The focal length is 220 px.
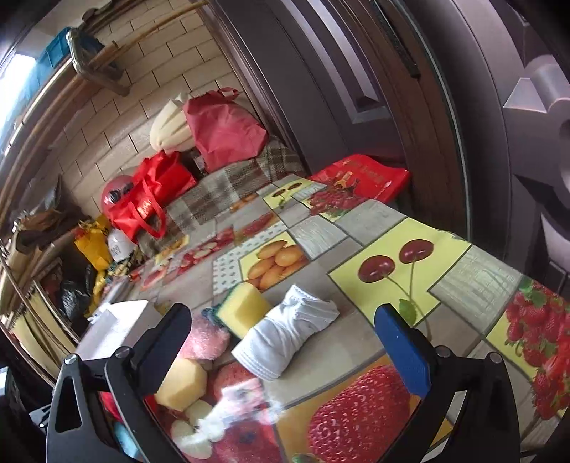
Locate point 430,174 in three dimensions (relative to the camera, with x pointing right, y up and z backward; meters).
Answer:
(0.257, 0.116, -0.306)

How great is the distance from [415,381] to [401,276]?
0.465 ft

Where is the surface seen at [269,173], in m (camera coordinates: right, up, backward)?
(-0.045, 0.242, -0.763)

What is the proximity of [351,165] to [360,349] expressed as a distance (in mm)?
692

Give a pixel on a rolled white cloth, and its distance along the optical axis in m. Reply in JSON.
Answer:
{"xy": [285, 338], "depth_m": 0.160}

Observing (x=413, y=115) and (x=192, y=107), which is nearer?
(x=413, y=115)

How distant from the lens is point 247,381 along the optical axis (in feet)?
0.554

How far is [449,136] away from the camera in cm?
22.4

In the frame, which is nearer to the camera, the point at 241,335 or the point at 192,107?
the point at 241,335

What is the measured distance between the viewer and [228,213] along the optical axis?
675 mm

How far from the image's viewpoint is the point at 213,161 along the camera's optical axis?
0.771 metres

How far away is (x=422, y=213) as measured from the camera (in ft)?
1.748

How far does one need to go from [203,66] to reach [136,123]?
475 mm

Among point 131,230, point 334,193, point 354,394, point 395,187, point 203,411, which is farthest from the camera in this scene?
point 131,230

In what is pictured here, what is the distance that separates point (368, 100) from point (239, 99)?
67.6 cm

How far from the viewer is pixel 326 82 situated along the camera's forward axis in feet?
2.060

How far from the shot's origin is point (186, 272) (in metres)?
0.454

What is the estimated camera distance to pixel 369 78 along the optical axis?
44.0 centimetres
